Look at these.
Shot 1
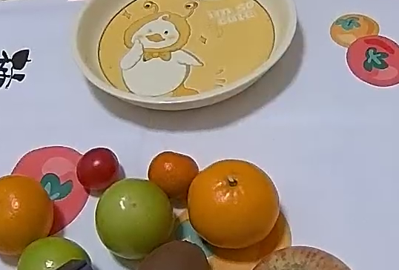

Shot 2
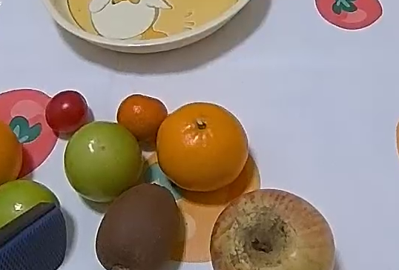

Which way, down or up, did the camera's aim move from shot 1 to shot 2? down
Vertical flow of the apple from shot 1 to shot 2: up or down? up
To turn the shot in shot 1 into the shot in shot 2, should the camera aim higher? no
